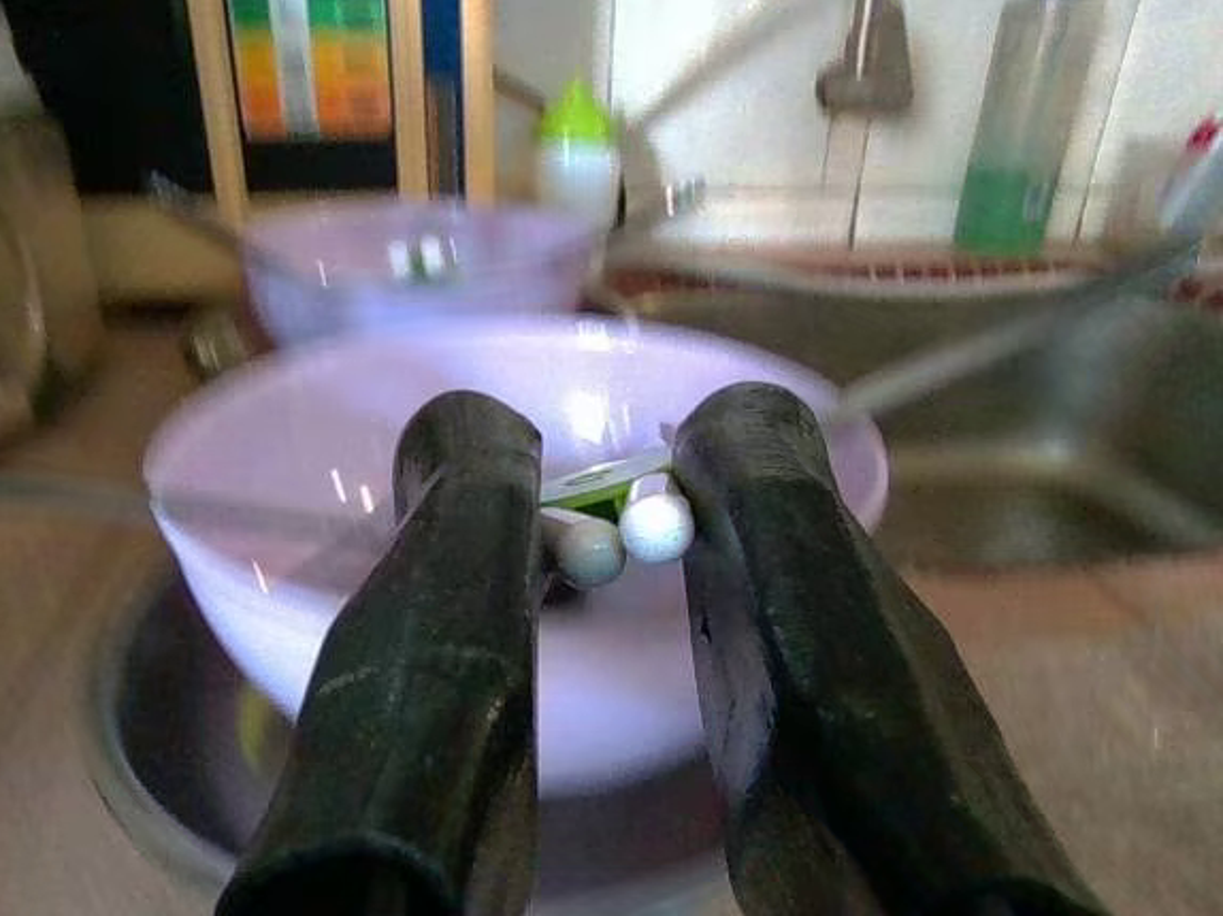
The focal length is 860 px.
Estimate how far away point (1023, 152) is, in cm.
58.7
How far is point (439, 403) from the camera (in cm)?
10.5
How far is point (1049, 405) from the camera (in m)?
0.60
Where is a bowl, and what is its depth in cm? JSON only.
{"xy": [312, 288], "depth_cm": 29.3}
